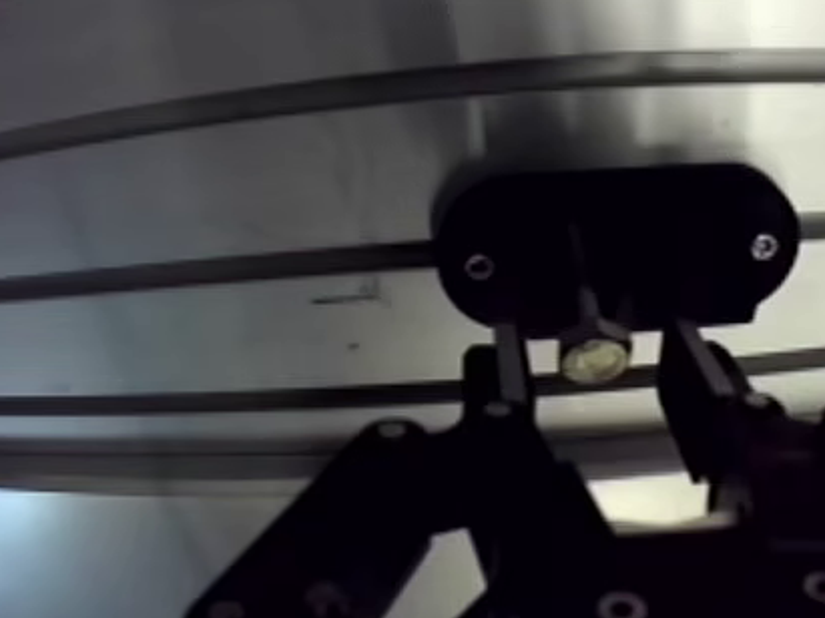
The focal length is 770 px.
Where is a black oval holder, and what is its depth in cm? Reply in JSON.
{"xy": [677, 223], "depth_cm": 20.1}
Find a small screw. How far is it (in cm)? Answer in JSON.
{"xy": [478, 267], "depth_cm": 21.3}
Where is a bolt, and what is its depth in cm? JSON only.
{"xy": [593, 362], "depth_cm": 18.1}
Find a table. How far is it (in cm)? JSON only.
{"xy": [215, 153], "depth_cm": 20.6}
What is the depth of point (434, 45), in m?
0.191
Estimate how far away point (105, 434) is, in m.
0.261
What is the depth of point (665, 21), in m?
0.186
